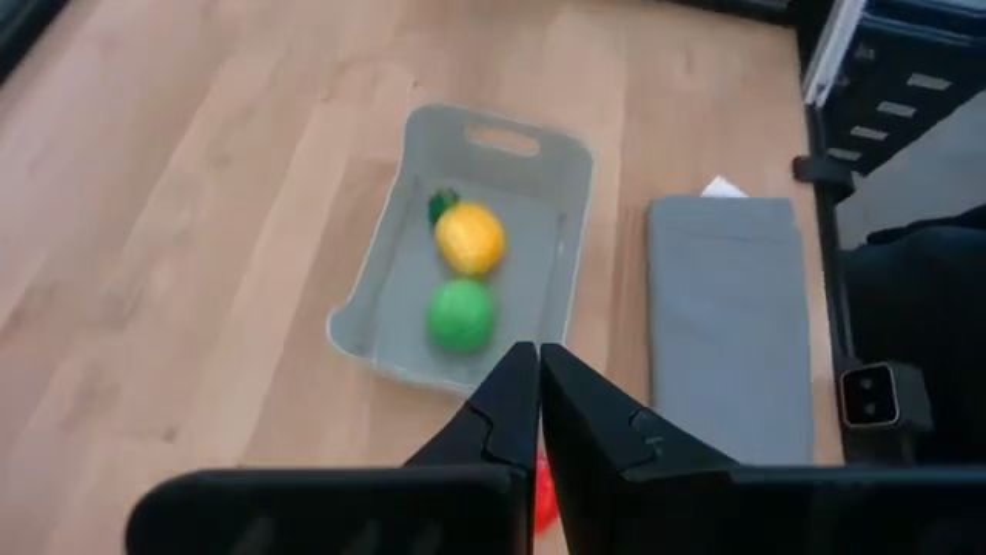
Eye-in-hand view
check: width of the green ball < 8.1 centimeters?
(a) Yes
(b) No
-> a
depth from camera for the green ball
(a) 33 centimeters
(b) 49 centimeters
(c) 74 centimeters
-> a
